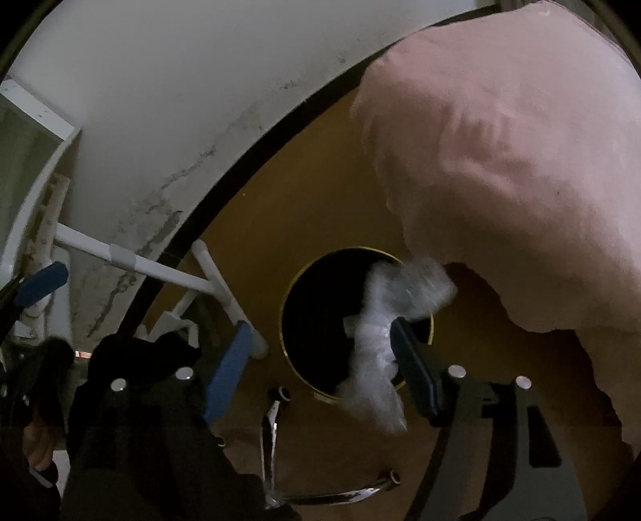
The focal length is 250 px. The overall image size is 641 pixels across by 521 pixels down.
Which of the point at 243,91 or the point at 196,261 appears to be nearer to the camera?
the point at 243,91

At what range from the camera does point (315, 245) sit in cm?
68.2

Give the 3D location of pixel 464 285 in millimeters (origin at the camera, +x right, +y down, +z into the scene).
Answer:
(328, 55, 501)

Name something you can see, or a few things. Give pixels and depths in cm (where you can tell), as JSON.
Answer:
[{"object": "crumpled clear plastic bag", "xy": [381, 333]}, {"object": "bin", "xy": [288, 353], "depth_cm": 36.8}]

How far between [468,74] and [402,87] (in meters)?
0.102

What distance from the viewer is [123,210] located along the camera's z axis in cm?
61.1

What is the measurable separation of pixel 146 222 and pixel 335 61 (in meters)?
0.928

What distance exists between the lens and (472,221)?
22.6 cm

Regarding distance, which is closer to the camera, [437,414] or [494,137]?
[437,414]

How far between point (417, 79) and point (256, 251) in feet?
2.126

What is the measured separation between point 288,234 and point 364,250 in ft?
1.253

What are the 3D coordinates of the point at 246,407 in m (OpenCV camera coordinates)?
(-0.224, 0.430, 0.610)

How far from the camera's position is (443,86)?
21.7 centimetres

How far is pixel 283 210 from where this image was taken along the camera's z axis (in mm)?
765

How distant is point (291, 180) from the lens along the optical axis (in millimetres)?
791

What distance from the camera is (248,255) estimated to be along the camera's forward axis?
76.1cm

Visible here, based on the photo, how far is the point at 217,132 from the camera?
68.0 cm

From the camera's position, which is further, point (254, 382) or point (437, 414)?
point (254, 382)
